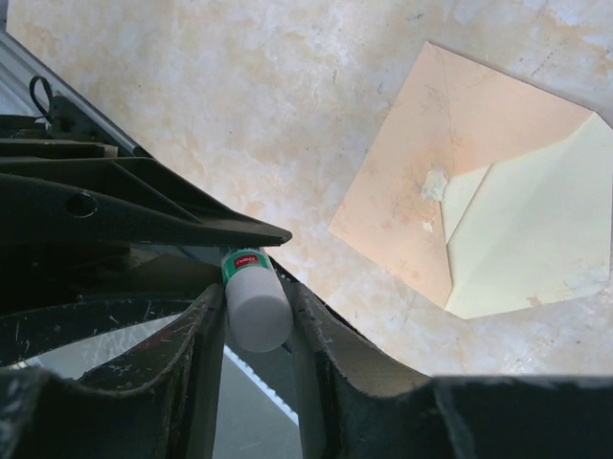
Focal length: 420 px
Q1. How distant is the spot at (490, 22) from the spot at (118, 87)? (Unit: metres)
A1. 0.37

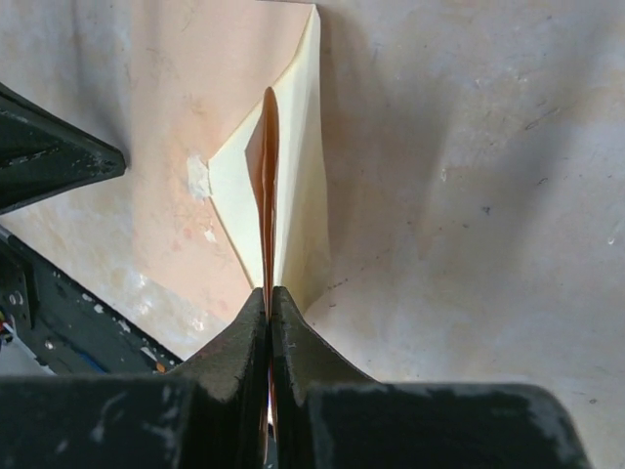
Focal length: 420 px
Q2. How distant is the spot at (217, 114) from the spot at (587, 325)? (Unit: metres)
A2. 0.17

